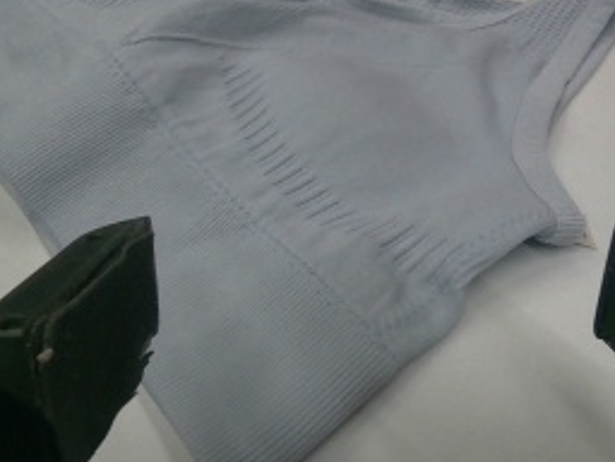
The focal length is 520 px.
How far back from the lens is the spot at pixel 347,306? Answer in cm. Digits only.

15.5

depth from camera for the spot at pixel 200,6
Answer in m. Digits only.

0.223

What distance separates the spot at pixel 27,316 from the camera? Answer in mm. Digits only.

63

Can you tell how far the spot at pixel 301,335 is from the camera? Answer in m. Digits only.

0.149

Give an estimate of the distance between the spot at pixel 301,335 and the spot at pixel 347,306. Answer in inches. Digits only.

0.6

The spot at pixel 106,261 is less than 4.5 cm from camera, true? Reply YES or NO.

NO

